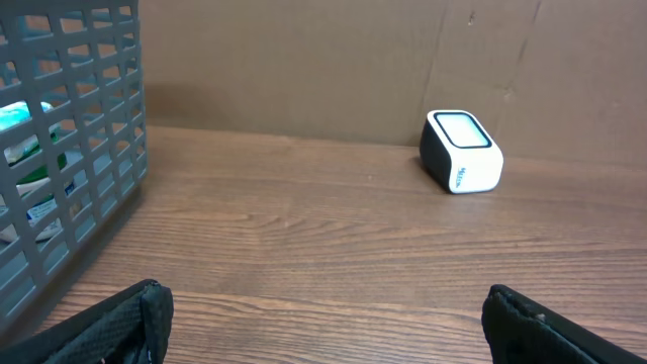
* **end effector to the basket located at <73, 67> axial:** 18 centimetres
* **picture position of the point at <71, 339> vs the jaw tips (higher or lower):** lower
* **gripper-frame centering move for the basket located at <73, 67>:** left by 18 centimetres, then up by 4 centimetres
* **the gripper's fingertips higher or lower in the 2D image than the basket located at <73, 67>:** lower
